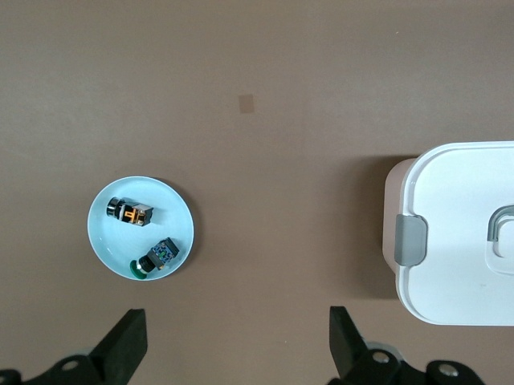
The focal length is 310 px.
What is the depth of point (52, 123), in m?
0.53
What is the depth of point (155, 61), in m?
0.51
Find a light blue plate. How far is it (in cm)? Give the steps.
Position in the image: (120, 242)
Edge pixels: (87, 228), (193, 228)
Apparent size = 193 − 87 = 106 px
Actual size ≈ 18.1 cm
Depth = focal length × actual size / apparent size = 310 × 18.1 / 106 = 52.9 cm
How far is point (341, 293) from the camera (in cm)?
55.8
